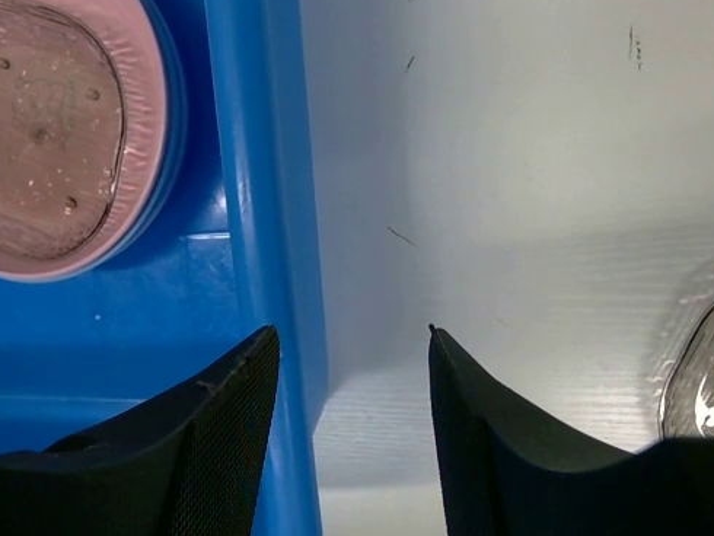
| distance from camera to the point at (399, 281) | 34 cm |
| nearest pick (the point at (40, 506), the point at (212, 312)) | The point at (40, 506) |
| closer: the point at (144, 51) or the point at (430, 491) | The point at (144, 51) |
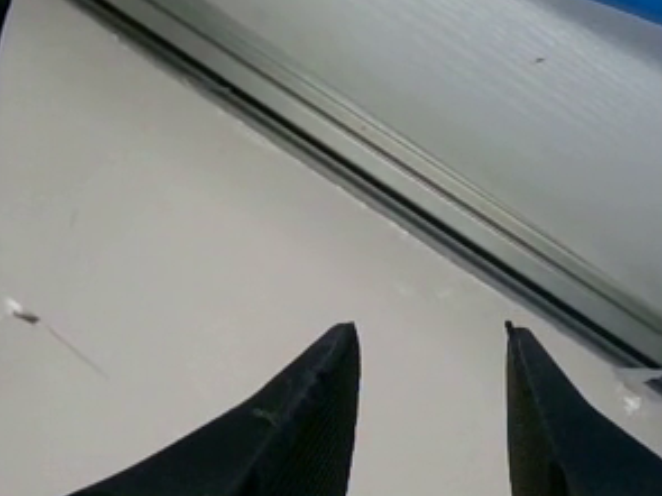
| distance from camera to the point at (326, 135) | 35 cm |
| nearest pick (the point at (5, 490), the point at (115, 43)) | The point at (115, 43) |
| closer: the point at (230, 102) or the point at (158, 443) | The point at (230, 102) |
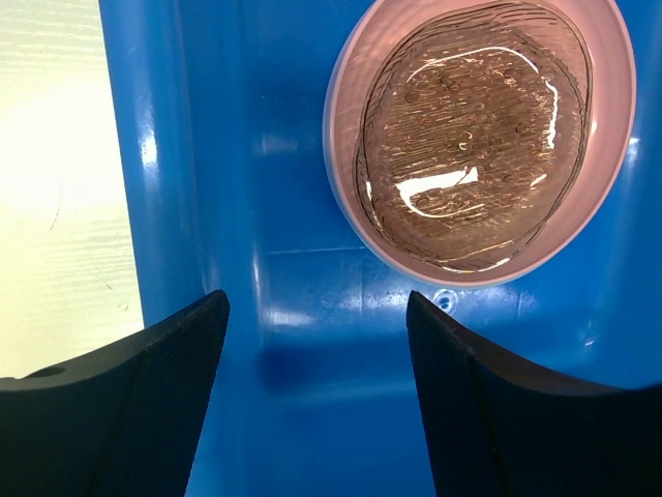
| distance from camera to the point at (312, 109) | 26 cm |
| nearest pick (the pink plate located at (341, 124), the point at (509, 140)) | The pink plate located at (341, 124) |
| closer: the point at (143, 402) or the point at (383, 335) | The point at (143, 402) |
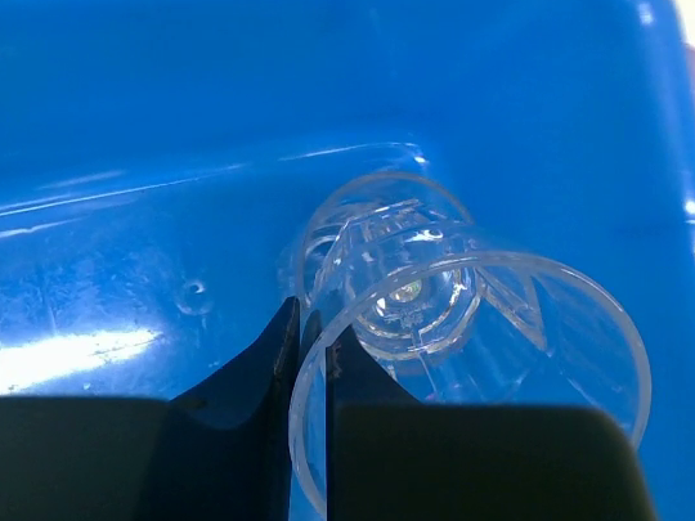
| distance from camera to the plastic bin located at (79, 130) | 19 cm |
| nearest pick (the point at (57, 225), the point at (389, 142)) | The point at (57, 225) |
| closer: the point at (80, 425) or the point at (536, 374) | The point at (80, 425) |
